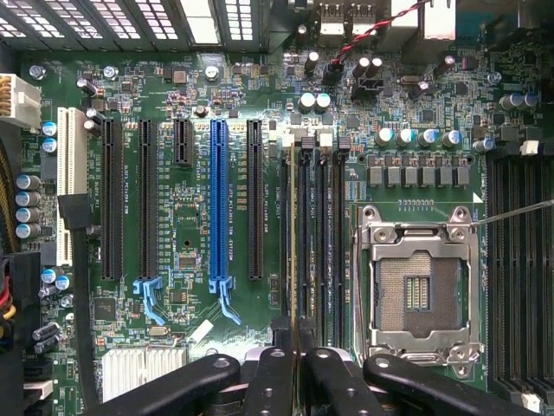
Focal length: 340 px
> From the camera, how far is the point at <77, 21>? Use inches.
6.6 inches, roughly.
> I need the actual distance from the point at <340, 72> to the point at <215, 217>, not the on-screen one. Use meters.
Looks like 0.106 meters.
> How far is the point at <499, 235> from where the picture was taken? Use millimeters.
I'd say 202 millimeters.
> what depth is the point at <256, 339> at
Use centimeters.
19.7 centimeters from the camera.
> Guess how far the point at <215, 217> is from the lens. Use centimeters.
Around 19.0 centimeters.
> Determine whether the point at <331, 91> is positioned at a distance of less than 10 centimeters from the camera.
no
